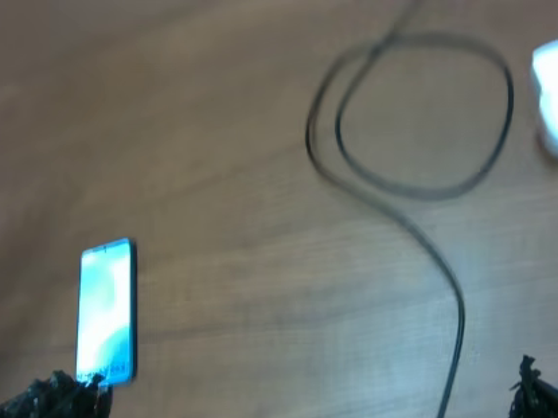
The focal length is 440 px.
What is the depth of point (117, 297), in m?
0.48
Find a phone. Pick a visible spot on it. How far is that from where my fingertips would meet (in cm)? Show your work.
Where the fingertips would meet: at (303, 400), depth ≈ 9.5 cm
Phone: at (109, 273), depth ≈ 49.7 cm
Forward = object depth − fingertip depth = 49.7 − 9.5 = 40.2 cm
Right of the fingertips ≈ -22.2 cm
Down from the fingertips ≈ 0.4 cm
Straight-line distance = √(forward² + right² + down²) = √(40.2² + (-22.2)² + 0.4²) = 45.9 cm
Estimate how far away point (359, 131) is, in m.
0.46
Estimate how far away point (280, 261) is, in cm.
44.0
